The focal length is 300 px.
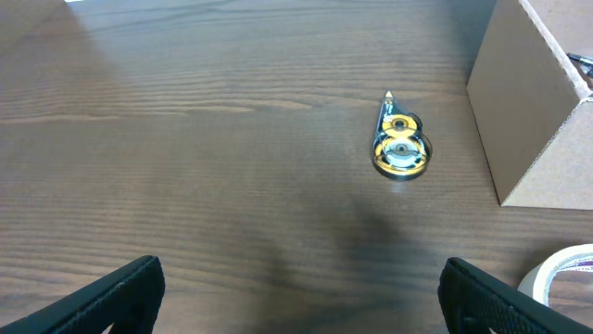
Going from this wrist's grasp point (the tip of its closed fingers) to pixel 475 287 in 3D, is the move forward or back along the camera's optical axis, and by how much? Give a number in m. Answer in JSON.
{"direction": "back", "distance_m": 0.019}

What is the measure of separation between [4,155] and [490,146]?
19.04 inches

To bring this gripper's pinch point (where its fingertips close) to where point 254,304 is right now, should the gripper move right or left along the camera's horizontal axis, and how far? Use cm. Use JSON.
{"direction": "left", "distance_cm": 2.9}

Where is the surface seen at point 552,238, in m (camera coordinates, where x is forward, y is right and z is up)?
(0.198, 0.169, -0.048)

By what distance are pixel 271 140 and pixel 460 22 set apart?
280mm

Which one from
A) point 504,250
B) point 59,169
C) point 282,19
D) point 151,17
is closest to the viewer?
point 504,250

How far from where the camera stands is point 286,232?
22.7cm

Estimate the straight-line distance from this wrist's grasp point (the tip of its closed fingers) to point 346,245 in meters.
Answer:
0.126

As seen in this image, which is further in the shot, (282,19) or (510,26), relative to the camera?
(282,19)

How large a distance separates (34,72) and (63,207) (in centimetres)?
28.9

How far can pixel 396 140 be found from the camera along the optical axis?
0.249 metres

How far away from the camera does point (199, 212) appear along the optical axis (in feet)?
0.813

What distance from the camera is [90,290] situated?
0.069m

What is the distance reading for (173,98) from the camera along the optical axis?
13.67 inches

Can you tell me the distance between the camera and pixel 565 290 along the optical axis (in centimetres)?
17.9

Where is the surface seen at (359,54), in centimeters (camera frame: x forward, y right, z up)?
(35.2, 7.2, 13.2)

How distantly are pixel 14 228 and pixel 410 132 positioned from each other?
35.4 centimetres

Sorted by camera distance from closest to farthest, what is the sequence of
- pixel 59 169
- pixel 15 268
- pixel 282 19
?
1. pixel 15 268
2. pixel 59 169
3. pixel 282 19

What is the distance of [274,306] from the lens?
19.6 centimetres

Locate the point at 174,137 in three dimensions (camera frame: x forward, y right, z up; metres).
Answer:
(0.307, -0.127, 0.030)

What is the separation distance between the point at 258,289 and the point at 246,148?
0.427ft

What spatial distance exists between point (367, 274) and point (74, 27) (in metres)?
0.616

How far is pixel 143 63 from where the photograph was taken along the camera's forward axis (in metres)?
0.406

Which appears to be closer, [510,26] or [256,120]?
[510,26]

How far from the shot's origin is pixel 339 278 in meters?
0.201

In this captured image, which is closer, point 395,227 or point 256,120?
point 395,227

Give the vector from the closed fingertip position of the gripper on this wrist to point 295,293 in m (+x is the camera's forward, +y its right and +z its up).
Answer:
(0.104, -0.002, -0.050)
